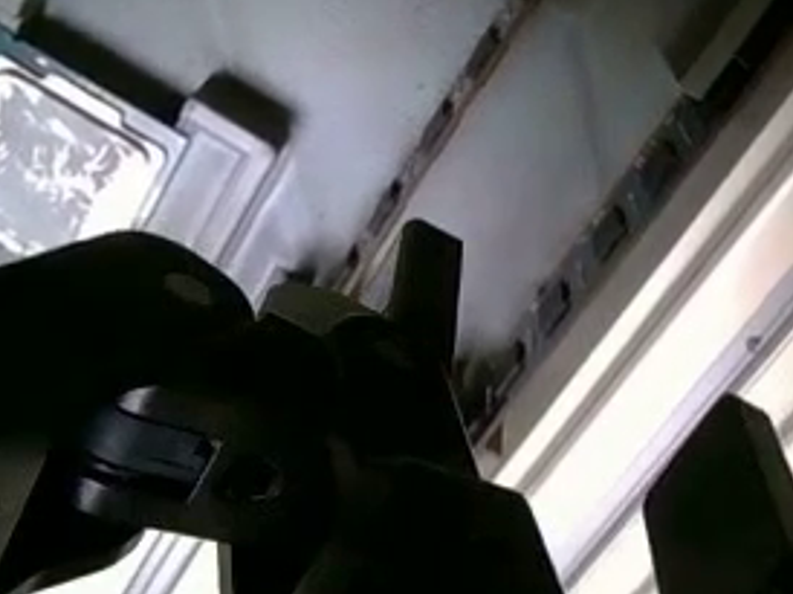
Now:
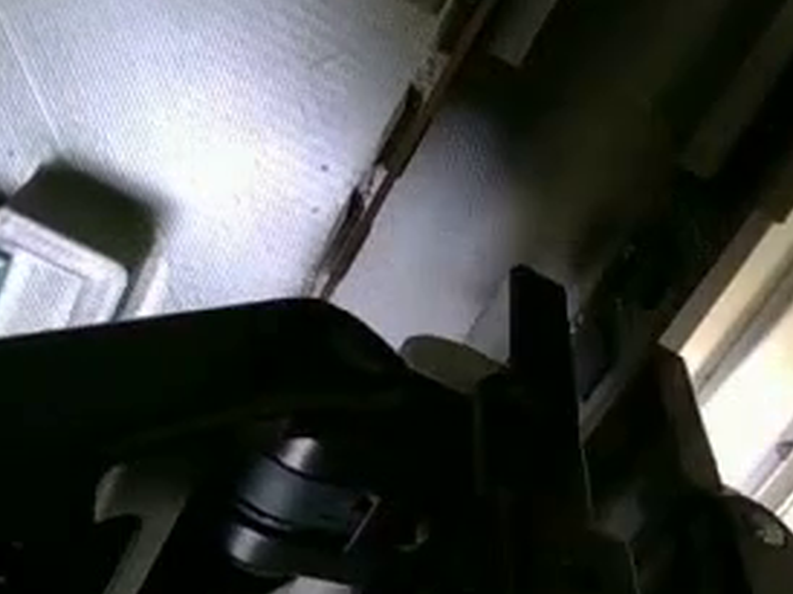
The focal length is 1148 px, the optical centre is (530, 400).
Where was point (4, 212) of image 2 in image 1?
[191, 103]
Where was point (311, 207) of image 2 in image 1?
[407, 115]
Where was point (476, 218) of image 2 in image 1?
[534, 124]
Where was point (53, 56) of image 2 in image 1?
out of view
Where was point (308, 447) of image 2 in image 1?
moved
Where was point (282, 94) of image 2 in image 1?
[394, 30]
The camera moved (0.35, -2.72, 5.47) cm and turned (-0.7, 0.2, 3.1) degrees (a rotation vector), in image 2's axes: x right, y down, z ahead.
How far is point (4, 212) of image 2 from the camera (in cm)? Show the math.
In image 1: (191, 103)
Lens distortion: small
Without the rotation = (191, 103) rotated by (0.7, -0.2, -3.1) degrees = (170, 107)
Shift in x = 170 − 4 = 166 px
Pixels from centre = 170 − 530 = -360 px
Depth = (focal length × move right − pixels from centre × move ahead) / shift = (1148 × 0.35 − (-360) × 5.47) / 166 = (401.8 − (-1969.2)) / 166 = 2371 / 166 = 14.3 cm
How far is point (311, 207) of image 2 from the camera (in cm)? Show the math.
In image 1: (407, 115)
Lens distortion: small
Without the rotation = (407, 115) rotated by (0.7, -0.2, -3.1) degrees = (387, 107)
Shift in y = 107 − 207 = -100 px
Pixels from centre = 107 − 400 = -293 px
Depth = (focal length × move down − pixels from centre × move ahead) / shift = (1148 × (-2.72) − (-293) × 5.47) / (-100) = (-3122.56 − (-1602.71)) / (-100) = -1519.85 / (-100) = 15.2 cm
